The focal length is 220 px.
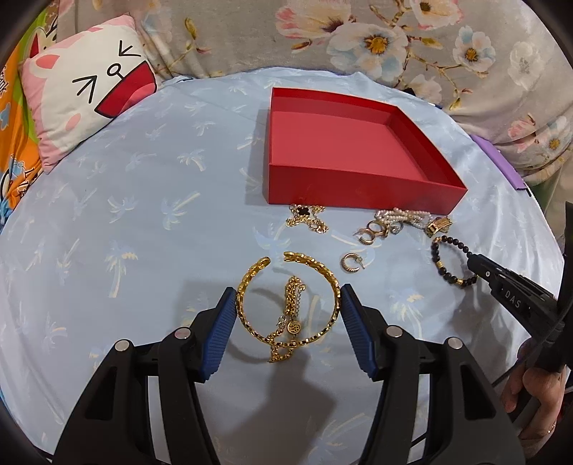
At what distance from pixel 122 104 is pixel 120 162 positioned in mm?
236

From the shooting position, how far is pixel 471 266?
0.180 metres

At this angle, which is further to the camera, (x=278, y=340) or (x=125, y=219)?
(x=125, y=219)

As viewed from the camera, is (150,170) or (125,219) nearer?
(125,219)

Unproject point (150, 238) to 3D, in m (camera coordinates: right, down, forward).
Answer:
(-0.129, 0.005, 0.182)

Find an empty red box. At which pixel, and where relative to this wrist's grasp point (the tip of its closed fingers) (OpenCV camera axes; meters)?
(344,156), offset (0.080, -0.139, 0.154)

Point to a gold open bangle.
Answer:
(323,272)

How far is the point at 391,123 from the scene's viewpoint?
0.361 m

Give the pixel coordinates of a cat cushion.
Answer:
[90, 92]

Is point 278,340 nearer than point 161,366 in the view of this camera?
No

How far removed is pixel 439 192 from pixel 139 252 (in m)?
0.322

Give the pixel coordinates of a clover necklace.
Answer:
(304, 214)

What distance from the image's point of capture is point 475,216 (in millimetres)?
249

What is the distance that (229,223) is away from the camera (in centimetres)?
20.1

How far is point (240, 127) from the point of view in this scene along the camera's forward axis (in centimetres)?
31.4

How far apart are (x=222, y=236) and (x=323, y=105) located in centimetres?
30.7

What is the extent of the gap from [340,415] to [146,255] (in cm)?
20.5

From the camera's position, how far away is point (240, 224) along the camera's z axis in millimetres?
201

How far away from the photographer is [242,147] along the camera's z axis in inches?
10.98

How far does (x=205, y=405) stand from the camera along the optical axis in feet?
0.354

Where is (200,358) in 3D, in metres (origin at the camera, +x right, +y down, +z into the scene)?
(-0.030, 0.044, 0.063)
